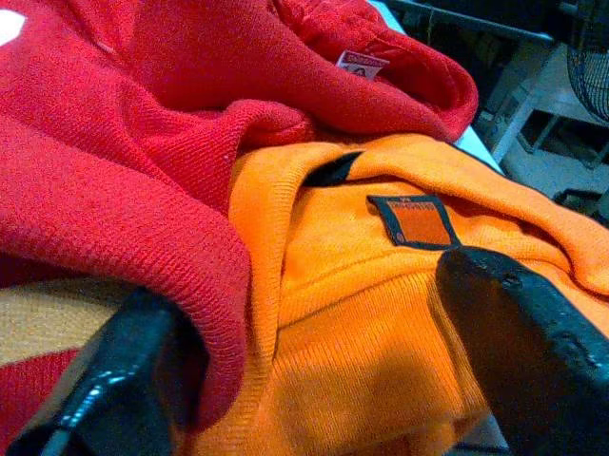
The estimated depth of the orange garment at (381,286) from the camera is 0.107 m.
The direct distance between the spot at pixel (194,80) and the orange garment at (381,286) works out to 0.093 m.
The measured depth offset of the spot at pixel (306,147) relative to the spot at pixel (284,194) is 0.021 m.
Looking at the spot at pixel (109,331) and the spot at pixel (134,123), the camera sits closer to the spot at pixel (109,331).
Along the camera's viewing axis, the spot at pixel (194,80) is 0.134 m out.
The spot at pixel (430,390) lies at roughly 0.095 m from the camera.
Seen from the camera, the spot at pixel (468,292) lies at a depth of 0.088 m.
